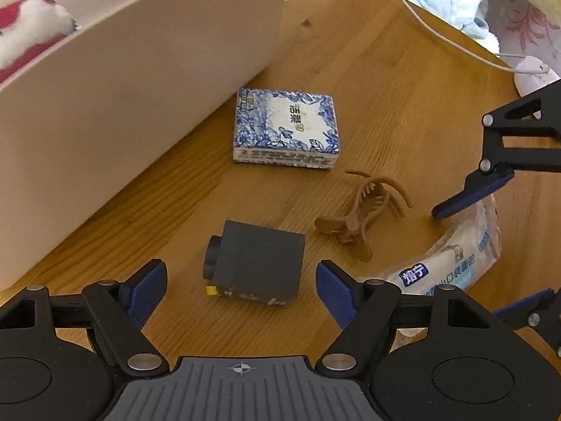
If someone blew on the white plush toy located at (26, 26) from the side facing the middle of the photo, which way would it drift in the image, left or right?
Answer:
left
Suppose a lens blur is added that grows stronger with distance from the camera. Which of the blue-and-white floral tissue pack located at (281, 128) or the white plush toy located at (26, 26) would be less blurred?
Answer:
the white plush toy
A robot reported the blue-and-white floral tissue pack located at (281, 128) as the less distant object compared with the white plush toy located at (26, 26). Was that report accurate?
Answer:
no
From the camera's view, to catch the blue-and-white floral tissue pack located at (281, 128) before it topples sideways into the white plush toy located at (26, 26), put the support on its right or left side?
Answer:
left
